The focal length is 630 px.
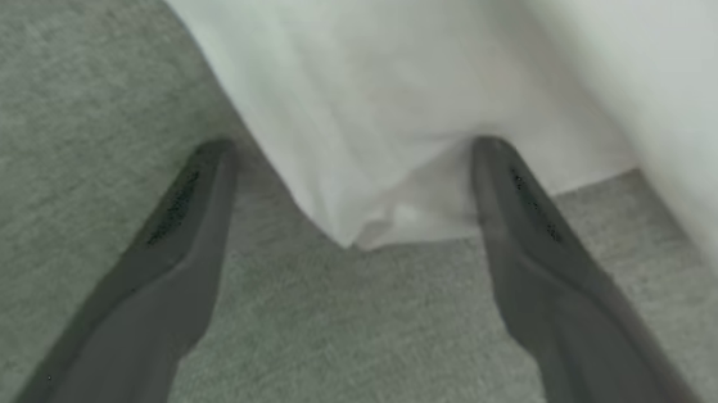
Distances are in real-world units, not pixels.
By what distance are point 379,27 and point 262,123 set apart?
21 mm

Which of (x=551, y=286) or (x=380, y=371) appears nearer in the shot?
(x=551, y=286)

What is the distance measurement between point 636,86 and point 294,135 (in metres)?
0.049

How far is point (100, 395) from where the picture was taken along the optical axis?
0.067 m

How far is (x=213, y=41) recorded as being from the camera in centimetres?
8.0

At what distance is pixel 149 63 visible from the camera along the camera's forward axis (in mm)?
81

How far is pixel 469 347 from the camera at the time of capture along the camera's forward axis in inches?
4.58

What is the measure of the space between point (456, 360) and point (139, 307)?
0.208 ft

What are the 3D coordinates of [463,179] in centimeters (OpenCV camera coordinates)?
(1.6, -0.4, 10.0)

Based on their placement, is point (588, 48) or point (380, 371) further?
point (380, 371)

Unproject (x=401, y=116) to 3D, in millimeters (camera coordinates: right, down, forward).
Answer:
(6, -13, 92)

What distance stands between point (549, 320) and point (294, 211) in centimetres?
4.0

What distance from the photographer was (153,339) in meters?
0.075

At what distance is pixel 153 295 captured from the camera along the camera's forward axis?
0.075m

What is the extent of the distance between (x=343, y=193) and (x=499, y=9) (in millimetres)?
35

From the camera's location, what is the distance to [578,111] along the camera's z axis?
0.097m

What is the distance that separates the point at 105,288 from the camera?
76 millimetres

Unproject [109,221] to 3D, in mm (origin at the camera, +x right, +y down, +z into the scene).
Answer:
(-37, 3, 93)

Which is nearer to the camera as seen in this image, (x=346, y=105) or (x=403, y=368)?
(x=346, y=105)

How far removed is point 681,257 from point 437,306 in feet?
0.142

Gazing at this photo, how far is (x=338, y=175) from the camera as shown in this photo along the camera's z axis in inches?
3.74
